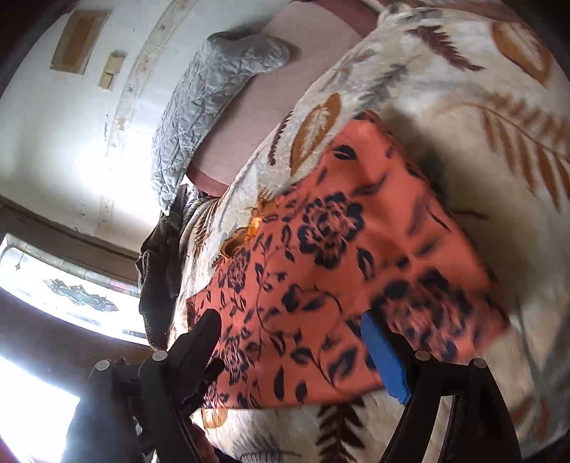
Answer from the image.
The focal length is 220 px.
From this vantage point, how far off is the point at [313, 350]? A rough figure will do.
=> The point at [313, 350] sits about 16 cm away.
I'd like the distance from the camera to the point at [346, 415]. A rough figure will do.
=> The camera is 13 cm from the point at [346, 415].
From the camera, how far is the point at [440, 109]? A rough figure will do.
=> It's 13 cm away.
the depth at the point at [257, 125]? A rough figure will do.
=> I'd estimate 50 cm.
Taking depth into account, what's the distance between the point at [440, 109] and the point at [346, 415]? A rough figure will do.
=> Roughly 26 cm in a straight line.
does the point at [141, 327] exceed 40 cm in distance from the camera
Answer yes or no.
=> yes
